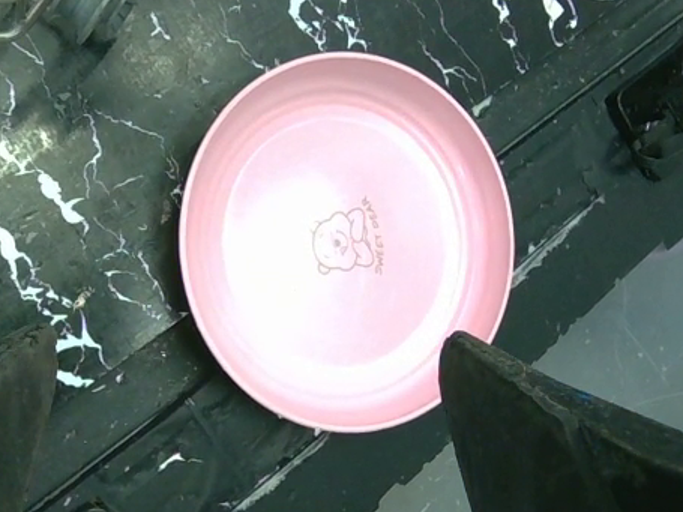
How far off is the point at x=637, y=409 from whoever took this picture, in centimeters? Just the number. 47
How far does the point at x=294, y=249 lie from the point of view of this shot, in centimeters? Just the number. 35
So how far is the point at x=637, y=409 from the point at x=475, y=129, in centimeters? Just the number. 23
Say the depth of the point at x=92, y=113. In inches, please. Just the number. 12
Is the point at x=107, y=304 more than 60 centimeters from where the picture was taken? no
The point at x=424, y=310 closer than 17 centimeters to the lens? no
